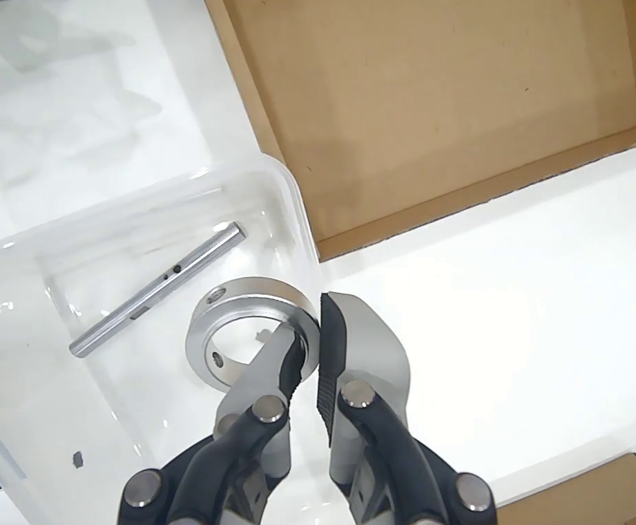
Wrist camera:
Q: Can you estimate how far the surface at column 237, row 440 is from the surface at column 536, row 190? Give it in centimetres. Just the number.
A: 28.7
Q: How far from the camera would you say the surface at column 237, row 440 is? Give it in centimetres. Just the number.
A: 7.3
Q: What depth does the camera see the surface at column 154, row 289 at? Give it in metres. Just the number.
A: 0.240
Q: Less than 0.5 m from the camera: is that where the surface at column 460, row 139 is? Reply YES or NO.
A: YES
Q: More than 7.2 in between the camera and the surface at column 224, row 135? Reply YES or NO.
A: YES
